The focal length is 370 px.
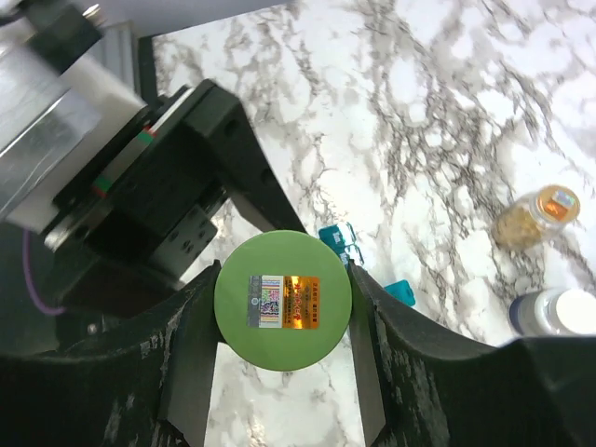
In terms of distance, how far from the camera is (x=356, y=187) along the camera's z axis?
0.47m

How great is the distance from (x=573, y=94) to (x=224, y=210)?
0.48 metres

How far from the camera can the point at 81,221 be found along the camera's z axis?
12.9cm

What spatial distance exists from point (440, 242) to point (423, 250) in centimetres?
2.3

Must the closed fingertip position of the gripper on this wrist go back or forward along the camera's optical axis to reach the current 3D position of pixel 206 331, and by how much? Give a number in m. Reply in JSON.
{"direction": "back", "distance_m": 0.034}

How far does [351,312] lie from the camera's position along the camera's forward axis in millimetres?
128

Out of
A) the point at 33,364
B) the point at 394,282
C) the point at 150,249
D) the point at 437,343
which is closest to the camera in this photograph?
the point at 33,364

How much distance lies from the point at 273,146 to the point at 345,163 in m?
0.10

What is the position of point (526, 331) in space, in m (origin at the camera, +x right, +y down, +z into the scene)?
(0.232, 0.110, 0.372)

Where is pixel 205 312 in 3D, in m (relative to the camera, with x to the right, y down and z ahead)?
(-0.030, 0.028, 0.116)

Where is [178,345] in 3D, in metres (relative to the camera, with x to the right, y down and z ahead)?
(-0.030, 0.030, 0.090)

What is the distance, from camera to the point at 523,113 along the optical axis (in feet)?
1.56

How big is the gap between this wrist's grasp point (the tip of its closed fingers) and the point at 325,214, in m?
0.32

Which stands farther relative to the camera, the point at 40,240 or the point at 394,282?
the point at 40,240

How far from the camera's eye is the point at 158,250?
0.569 ft

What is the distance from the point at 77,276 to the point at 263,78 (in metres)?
0.47

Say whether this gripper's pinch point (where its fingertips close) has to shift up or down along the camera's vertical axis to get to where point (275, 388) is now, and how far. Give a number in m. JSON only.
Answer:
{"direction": "down", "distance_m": 0.162}

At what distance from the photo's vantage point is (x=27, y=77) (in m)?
0.08

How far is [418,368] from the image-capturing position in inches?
2.46

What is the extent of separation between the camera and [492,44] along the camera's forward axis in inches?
20.11

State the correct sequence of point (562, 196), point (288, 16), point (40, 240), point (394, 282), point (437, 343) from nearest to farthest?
point (437, 343) → point (562, 196) → point (394, 282) → point (40, 240) → point (288, 16)

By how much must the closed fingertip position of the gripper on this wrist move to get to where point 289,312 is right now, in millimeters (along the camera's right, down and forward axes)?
(2, 10, -22)

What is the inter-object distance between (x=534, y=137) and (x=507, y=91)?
73 millimetres

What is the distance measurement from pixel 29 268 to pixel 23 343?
0.09 meters

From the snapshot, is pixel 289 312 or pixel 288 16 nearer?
pixel 289 312

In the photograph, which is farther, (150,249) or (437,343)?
(150,249)

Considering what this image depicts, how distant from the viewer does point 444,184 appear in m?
0.46
